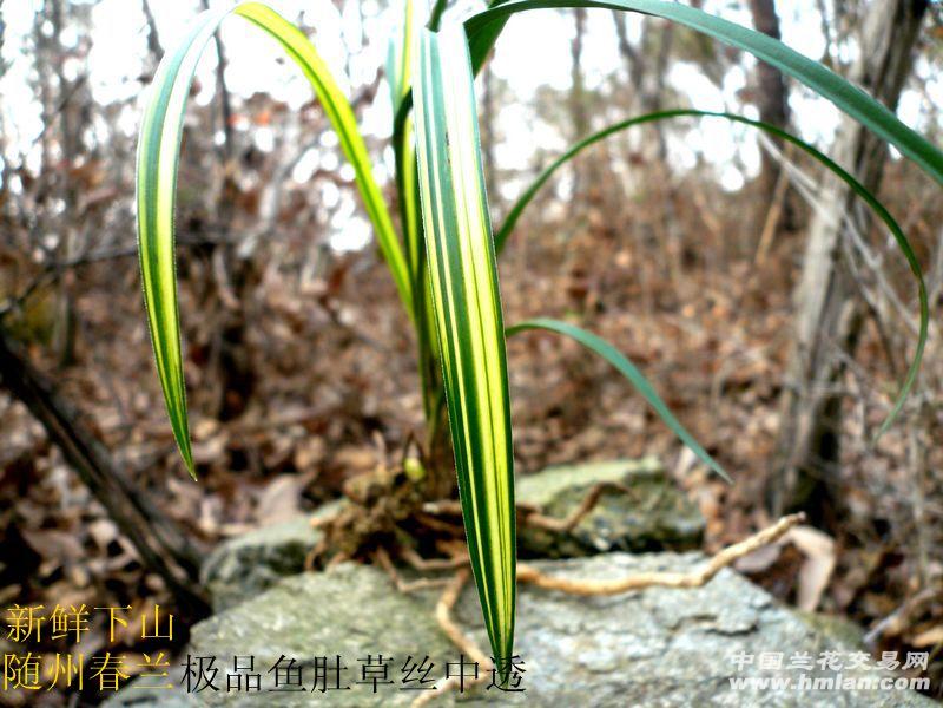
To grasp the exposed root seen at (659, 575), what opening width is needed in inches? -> 0.2
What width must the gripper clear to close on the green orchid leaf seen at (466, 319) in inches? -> 0.6
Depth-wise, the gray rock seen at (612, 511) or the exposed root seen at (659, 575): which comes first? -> exposed root
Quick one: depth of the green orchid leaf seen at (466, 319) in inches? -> 8.4
